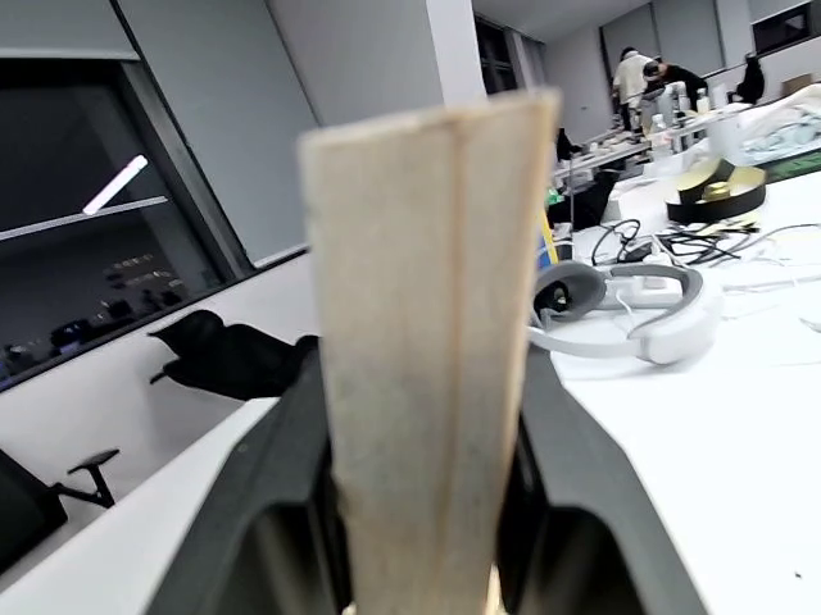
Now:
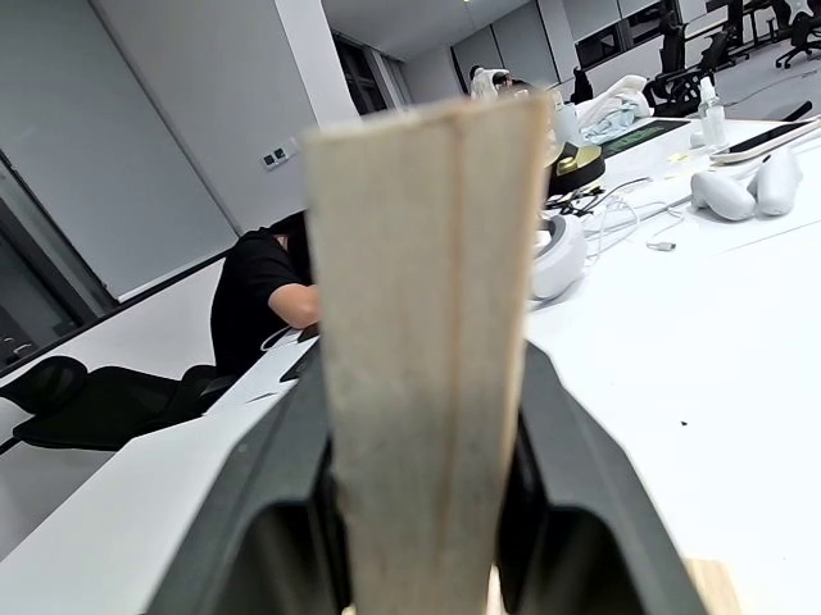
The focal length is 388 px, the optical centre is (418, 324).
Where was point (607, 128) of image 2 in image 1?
[777, 144]
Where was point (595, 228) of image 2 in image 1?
[739, 283]
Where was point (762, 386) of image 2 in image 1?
out of view
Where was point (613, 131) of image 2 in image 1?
[785, 148]
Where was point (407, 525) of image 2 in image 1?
moved
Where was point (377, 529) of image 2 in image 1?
moved
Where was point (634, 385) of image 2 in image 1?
[746, 504]
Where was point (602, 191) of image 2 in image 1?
[757, 230]
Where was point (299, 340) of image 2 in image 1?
hidden
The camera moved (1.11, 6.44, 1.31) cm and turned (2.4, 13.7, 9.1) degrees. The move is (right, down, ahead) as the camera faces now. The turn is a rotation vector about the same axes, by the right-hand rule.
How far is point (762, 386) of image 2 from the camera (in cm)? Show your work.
Match in image 1: out of view, so can't triangulate
Depth ≈ 27.3 cm
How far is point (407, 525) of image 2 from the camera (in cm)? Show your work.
Match in image 1: it moved, so can't triangulate
Depth ≈ 6.2 cm
